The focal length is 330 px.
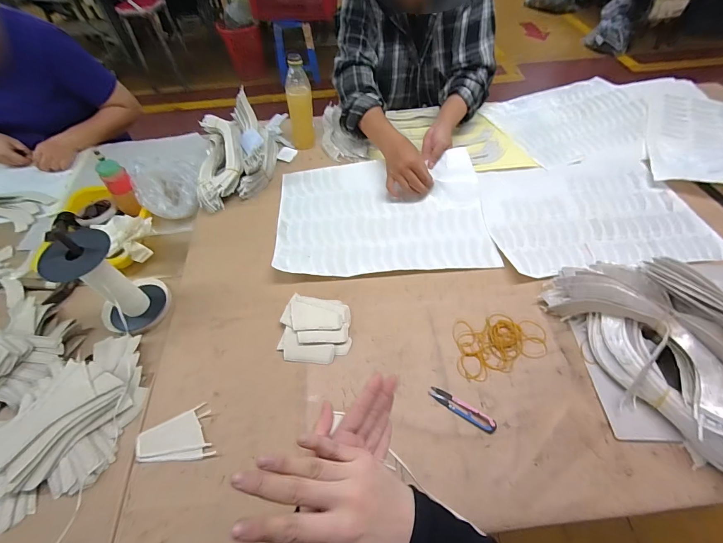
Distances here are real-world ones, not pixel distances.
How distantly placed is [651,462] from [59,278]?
2.769 ft

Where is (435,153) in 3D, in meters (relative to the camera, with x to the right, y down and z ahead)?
(0.166, -0.266, 0.752)

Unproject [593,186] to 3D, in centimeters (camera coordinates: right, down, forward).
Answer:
(52.4, -19.1, 74.9)

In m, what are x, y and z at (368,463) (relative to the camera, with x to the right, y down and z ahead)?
(0.006, 0.170, 0.295)

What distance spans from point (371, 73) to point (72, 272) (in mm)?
710

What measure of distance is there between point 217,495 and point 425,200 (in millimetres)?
629

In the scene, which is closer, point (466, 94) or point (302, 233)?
point (302, 233)

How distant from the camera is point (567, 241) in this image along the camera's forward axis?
2.168 ft

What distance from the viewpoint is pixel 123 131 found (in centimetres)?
98.5

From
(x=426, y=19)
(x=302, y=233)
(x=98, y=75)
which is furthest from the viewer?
(x=98, y=75)

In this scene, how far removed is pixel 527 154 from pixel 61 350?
103.3 cm

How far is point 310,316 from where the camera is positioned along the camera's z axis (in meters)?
0.56

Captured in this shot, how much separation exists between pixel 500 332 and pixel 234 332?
17.62 inches

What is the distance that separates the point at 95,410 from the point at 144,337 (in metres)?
0.13

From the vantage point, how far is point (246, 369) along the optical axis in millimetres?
528

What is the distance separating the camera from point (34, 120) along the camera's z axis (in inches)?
33.22

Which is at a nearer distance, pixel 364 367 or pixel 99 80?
pixel 364 367

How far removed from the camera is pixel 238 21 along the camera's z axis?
2129 mm

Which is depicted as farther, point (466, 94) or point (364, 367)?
point (466, 94)

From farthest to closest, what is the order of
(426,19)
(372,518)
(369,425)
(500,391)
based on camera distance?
1. (426,19)
2. (500,391)
3. (369,425)
4. (372,518)

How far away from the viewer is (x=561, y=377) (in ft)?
1.66

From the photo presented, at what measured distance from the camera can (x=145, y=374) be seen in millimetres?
548

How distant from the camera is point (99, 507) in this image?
44.6cm
